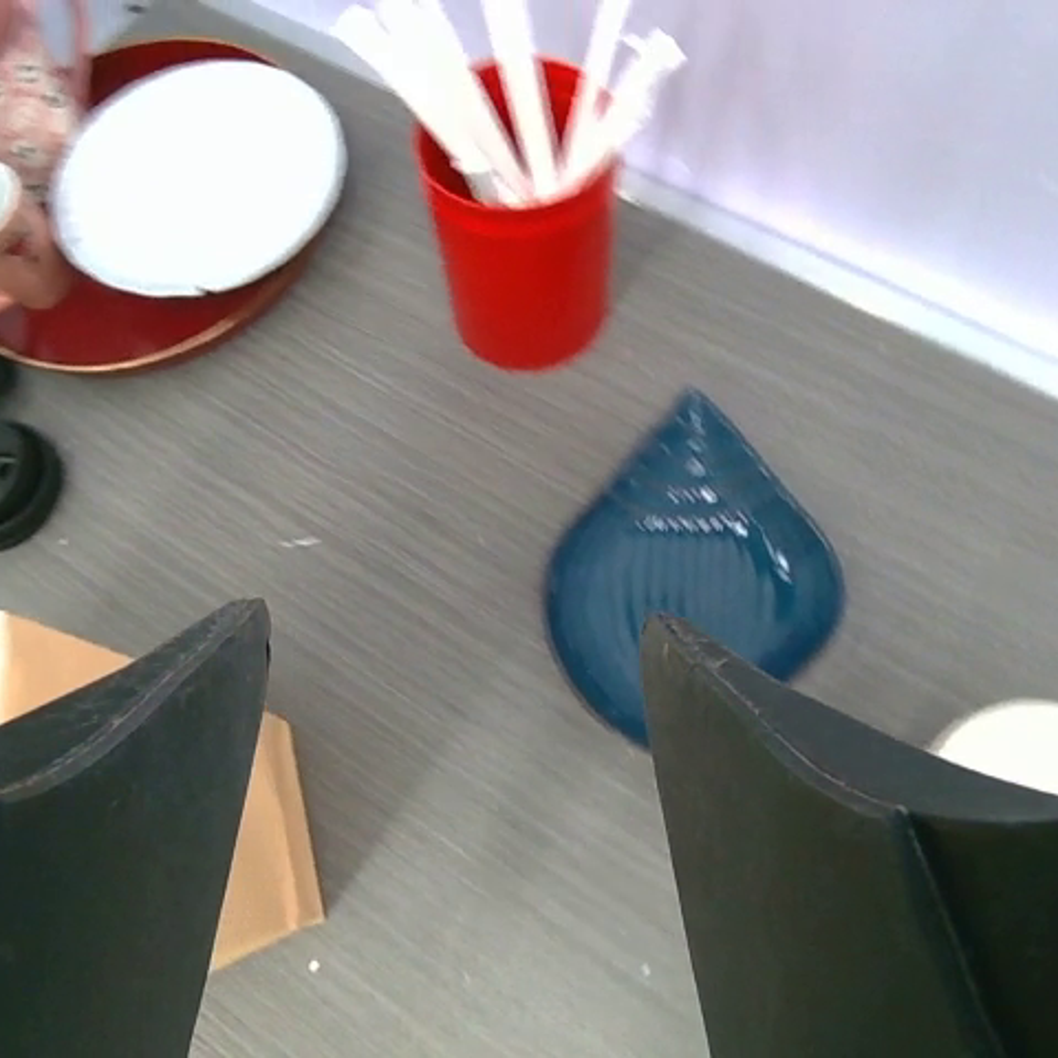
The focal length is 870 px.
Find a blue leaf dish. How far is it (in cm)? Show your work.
Position in the image: (695, 534)
Edge pixels: (569, 675), (788, 494)
Apparent size = √((788 - 569)² + (675 - 494)²) = 284 px
True size ≈ 16.3 cm
Depth = focal length · true size / apparent size = 870 · 16.3 / 284 = 49.9 cm
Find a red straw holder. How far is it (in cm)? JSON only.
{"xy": [523, 270], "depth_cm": 47.1}
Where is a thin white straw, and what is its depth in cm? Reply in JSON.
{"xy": [519, 45], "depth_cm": 44.9}
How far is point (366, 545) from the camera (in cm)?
53.8
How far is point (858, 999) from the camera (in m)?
0.07
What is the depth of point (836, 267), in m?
0.58
